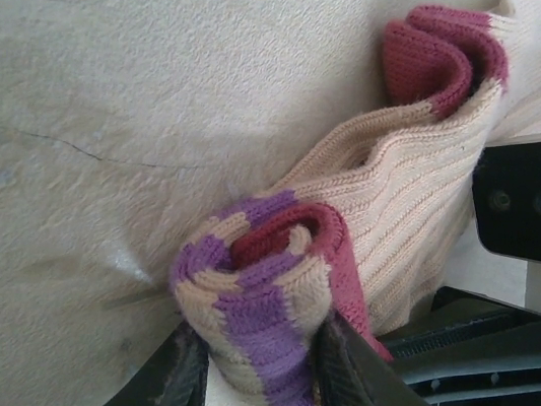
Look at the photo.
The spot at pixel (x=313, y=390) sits 3.4 in from the camera.
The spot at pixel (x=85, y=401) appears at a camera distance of 3.3 in.
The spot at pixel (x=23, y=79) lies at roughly 2.5 in from the camera.
